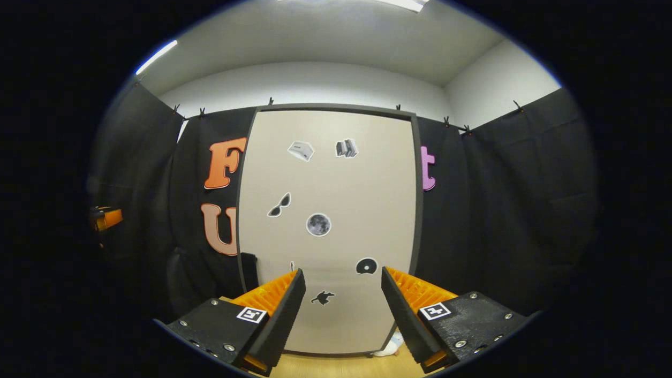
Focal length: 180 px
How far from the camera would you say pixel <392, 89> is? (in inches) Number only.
61.9

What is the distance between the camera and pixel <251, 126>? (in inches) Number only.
13.7

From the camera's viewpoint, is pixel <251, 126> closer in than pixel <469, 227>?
yes

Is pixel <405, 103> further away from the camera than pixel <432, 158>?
yes

